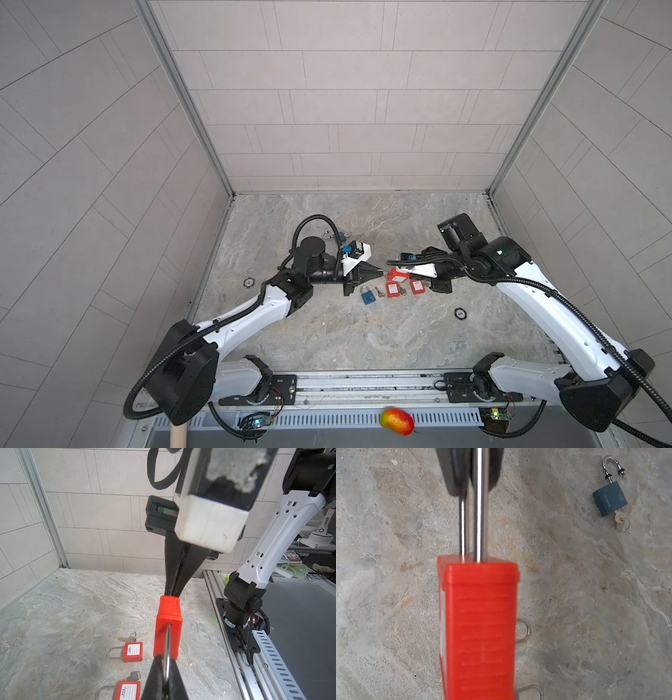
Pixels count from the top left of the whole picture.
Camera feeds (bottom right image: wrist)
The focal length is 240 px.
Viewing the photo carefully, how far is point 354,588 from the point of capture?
28.2 cm

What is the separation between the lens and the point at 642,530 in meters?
0.449

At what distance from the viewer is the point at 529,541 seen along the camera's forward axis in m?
0.375

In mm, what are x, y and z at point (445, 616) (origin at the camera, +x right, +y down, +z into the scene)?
(-16, 11, 63)

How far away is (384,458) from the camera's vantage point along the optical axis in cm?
32.2

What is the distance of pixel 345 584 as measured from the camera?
10.99 inches

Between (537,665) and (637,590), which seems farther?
(637,590)

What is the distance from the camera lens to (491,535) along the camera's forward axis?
1.168 feet

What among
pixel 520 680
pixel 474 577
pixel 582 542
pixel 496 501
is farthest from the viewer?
pixel 582 542

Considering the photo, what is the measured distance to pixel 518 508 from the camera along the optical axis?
14.86 inches

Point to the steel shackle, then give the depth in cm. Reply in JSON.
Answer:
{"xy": [480, 515], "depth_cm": 7.1}

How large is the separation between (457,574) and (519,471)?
36.0cm

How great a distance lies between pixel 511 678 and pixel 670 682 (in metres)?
0.451

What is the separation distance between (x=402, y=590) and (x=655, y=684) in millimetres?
401

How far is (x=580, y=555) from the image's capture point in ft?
1.314

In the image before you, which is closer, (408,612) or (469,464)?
(469,464)

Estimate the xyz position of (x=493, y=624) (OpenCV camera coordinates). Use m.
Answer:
(-0.003, 0.013, 0.065)

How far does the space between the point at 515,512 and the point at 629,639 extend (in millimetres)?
251
